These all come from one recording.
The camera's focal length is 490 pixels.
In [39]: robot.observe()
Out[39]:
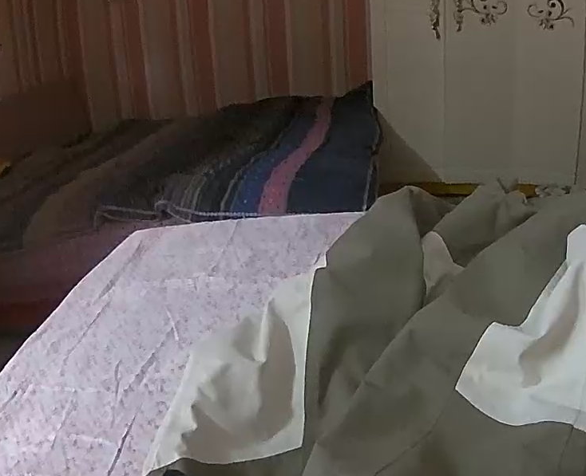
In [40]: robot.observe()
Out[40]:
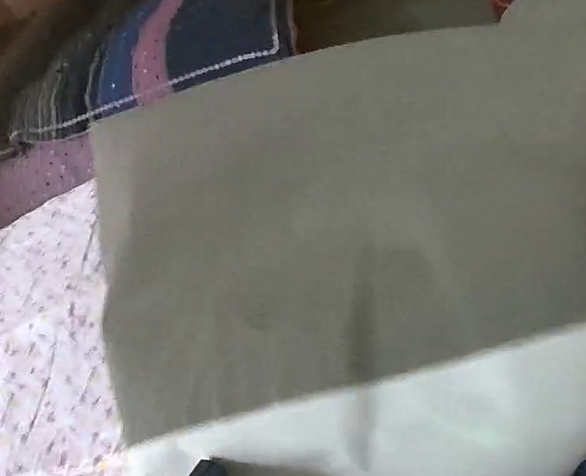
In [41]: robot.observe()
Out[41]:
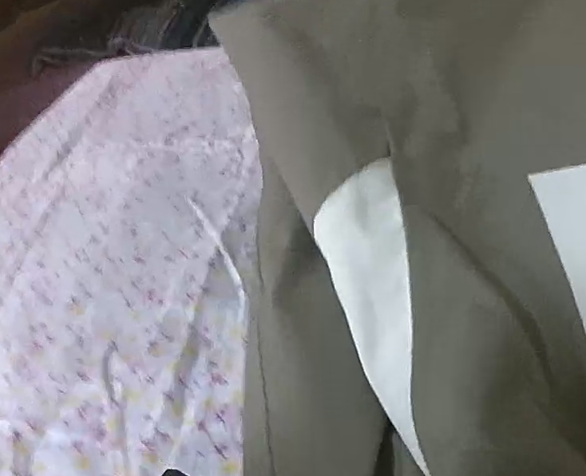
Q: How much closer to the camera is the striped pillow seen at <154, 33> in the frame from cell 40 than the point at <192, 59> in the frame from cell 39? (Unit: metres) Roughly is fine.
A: 2.3
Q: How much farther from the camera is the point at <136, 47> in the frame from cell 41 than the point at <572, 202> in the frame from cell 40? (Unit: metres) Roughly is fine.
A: 1.0
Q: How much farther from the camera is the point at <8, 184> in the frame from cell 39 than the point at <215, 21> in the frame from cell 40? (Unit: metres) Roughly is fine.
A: 1.3
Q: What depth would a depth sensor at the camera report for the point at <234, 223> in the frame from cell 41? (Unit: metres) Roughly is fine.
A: 0.2
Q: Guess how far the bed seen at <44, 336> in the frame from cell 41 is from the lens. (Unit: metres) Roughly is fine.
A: 0.2
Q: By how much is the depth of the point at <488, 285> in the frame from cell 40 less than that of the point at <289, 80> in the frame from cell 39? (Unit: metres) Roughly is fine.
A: 3.1
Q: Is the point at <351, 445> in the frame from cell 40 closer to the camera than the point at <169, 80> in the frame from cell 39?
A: Yes
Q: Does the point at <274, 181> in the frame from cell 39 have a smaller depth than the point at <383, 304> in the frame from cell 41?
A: No
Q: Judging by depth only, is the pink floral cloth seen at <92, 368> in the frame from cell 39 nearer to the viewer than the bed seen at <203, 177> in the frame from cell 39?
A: Yes
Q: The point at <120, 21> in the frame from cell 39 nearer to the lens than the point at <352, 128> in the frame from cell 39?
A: No
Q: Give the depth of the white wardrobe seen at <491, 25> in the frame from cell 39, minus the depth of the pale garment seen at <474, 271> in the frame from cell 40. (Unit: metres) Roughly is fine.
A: 2.2
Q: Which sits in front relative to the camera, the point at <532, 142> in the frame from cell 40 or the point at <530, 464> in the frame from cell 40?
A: point at <530, 464> in the frame from cell 40
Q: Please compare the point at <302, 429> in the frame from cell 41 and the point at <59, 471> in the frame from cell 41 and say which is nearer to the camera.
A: point at <302, 429> in the frame from cell 41
